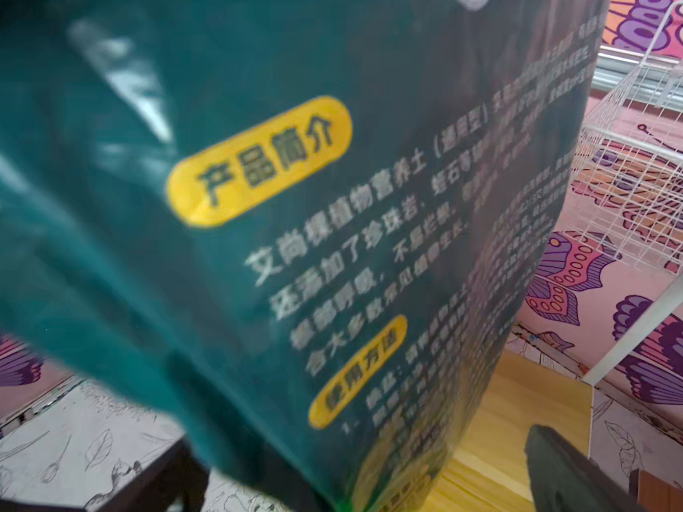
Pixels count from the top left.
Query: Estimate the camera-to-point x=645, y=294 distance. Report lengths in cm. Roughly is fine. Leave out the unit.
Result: 40
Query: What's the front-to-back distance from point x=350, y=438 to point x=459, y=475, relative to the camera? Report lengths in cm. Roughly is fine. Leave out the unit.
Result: 17
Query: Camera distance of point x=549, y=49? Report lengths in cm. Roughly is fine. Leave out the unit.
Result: 10
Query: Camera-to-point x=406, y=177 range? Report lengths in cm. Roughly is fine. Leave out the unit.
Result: 7
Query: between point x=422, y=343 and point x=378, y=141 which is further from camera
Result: point x=422, y=343
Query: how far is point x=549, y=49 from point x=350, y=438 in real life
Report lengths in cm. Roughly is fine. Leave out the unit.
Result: 12
